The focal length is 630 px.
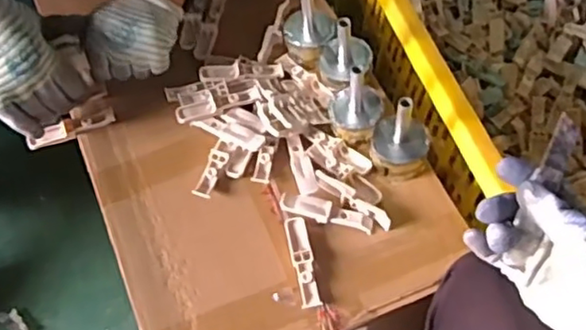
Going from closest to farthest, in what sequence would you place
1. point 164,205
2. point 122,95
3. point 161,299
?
1. point 161,299
2. point 164,205
3. point 122,95

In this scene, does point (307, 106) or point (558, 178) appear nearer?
point (558, 178)

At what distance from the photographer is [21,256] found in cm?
102.8

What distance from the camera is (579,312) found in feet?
1.522

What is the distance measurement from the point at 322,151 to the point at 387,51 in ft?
0.795

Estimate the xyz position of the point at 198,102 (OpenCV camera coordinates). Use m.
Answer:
(-0.111, -0.072, 0.743)

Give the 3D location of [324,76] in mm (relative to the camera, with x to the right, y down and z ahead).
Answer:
(38, -106, 770)

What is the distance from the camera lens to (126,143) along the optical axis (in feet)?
2.398

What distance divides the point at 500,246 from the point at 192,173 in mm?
357

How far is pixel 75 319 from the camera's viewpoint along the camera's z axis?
964 millimetres

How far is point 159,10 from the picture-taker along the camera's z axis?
0.741m

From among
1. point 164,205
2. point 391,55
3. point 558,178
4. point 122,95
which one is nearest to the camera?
point 558,178

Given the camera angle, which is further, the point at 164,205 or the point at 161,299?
the point at 164,205

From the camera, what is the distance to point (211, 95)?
749 millimetres

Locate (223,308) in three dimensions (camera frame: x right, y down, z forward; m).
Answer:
(-0.070, 0.144, 0.627)

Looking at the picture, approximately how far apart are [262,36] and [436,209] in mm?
308

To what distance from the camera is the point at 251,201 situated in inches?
27.38

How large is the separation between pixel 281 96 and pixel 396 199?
0.177 m

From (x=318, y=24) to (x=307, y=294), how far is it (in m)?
0.334

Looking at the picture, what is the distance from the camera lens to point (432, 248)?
671 mm

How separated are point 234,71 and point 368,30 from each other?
0.271 metres

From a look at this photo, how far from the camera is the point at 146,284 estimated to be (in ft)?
2.086

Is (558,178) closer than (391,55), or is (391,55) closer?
(558,178)
